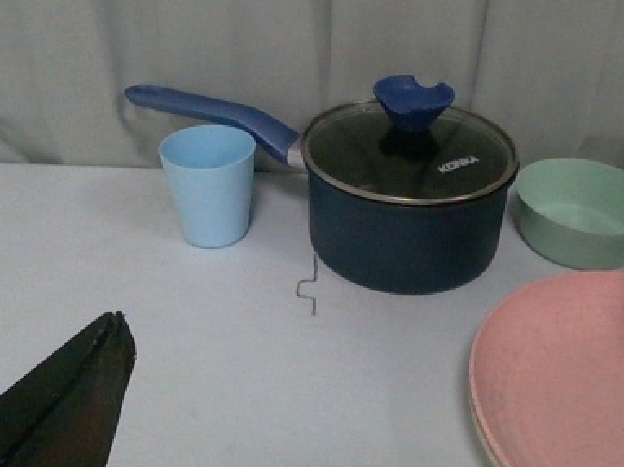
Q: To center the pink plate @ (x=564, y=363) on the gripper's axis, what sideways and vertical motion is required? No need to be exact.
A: Move 15 cm right and 25 cm down.
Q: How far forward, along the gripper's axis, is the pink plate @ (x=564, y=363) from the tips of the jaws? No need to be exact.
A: 23 cm more.
